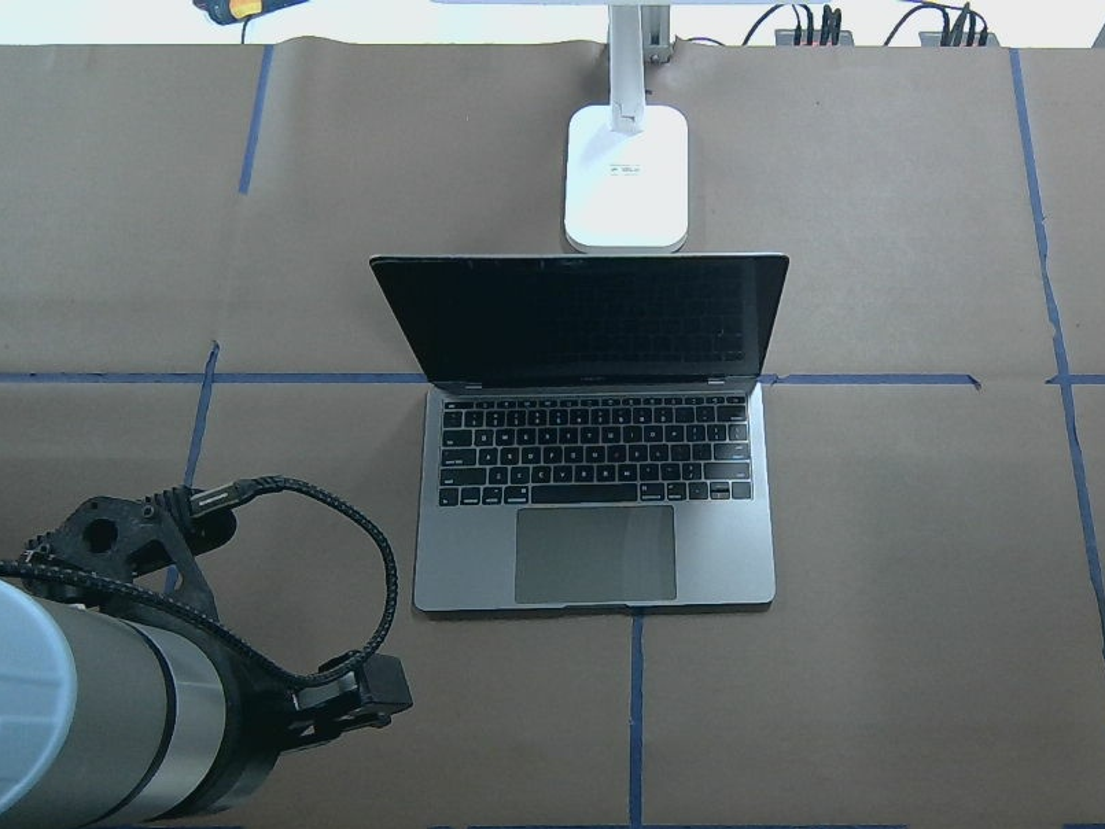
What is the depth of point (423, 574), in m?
0.819
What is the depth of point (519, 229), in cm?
95.4
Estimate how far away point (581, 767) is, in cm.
77.1
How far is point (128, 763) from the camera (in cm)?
31.6
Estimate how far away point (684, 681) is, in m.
0.798
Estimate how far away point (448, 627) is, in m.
0.814
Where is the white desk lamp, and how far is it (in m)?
(626, 159), 0.961 m
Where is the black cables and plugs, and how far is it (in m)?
(961, 28), 1.132 m
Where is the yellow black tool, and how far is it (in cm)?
(227, 13), 119.2 cm
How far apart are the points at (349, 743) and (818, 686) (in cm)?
38.7
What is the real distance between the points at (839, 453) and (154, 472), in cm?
61.6
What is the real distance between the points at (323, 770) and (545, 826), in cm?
18.4
